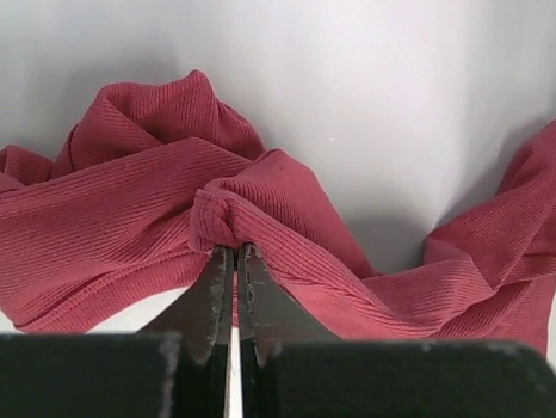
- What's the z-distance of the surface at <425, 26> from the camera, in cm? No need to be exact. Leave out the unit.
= 24
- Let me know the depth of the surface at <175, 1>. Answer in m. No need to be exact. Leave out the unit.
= 0.21
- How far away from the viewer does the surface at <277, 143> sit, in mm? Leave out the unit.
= 240
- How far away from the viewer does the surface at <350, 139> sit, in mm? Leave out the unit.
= 250
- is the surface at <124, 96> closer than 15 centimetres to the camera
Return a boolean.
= False
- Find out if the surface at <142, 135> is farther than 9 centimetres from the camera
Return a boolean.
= True
